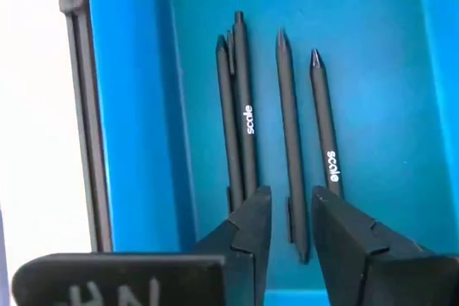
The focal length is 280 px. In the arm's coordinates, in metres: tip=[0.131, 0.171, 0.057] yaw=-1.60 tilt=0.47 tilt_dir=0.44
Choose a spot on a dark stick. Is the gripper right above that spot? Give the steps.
Dark stick: at (296, 201)
Where the gripper would land: (306, 193)
Gap right in the picture ≈ -0.007 m
Gap up in the picture ≈ -0.005 m
Picture right, in the arm's axes = (cos(yaw), sin(yaw)) = (cos(-1.60), sin(-1.60)) = (-0.029, -1.000)
Picture up, in the arm's axes = (-sin(yaw), cos(yaw)) = (1.000, -0.029)
Move = gap right × picture right + gap up × picture up = -0.007 × (-0.029, -1.000) + (-0.005) × (1.000, -0.029) = (-0.005, 0.007) m
Goal = tip + move = (0.131, 0.171) + (-0.005, 0.007) = (0.126, 0.178) m
Distance to move = √((-0.005)² + 0.007²) = 0.009 m
Lined up (within 0.02 m)? 0.009 < 0.02, so yes
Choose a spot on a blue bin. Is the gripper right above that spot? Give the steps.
Blue bin: at (428, 59)
Where the gripper would land: (306, 193)
Gap right in the picture ≈ 0.073 m
Gap up in the picture ≈ 0.079 m
Picture right, in the arm's axes = (cos(yaw), sin(yaw)) = (cos(-1.60), sin(-1.60)) = (-0.029, -1.000)
Picture up, in the arm's axes = (-sin(yaw), cos(yaw)) = (1.000, -0.029)
Move = gap right × picture right + gap up × picture up = 0.073 × (-0.029, -1.000) + 0.079 × (1.000, -0.029) = (0.077, -0.075) m
Goal = tip + move = (0.131, 0.171) + (0.077, -0.075) = (0.208, 0.096) m
Distance to move = √(0.077² + (-0.075)²) = 0.107 m
Lined up (within 0.02 m)? 0.107 ≥ 0.02, so no
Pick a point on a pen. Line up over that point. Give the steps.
Pen: at (232, 166)
Where the gripper would land: (306, 193)
Gap right in the picture ≈ -0.049 m
Gap up in the picture ≈ 0.018 m
Picture right, in the arm's axes = (cos(yaw), sin(yaw)) = (cos(-1.60), sin(-1.60)) = (-0.029, -1.000)
Picture up, in the arm's axes = (-sin(yaw), cos(yaw)) = (1.000, -0.029)
Move = gap right × picture right + gap up × picture up = -0.049 × (-0.029, -1.000) + 0.018 × (1.000, -0.029) = (0.019, 0.048) m
Goal = tip + move = (0.131, 0.171) + (0.019, 0.048) = (0.150, 0.219) m
Distance to move = √(0.019² + 0.048²) = 0.052 m
Lined up before the move (within 0.02 m)? 0.052 ≥ 0.02, so no
